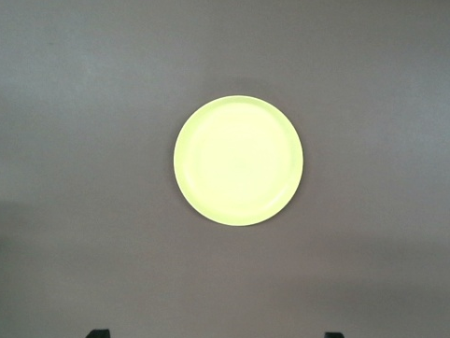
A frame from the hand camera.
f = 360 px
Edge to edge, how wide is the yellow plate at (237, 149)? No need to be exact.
19 cm

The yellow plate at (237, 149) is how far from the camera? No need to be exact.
53 cm

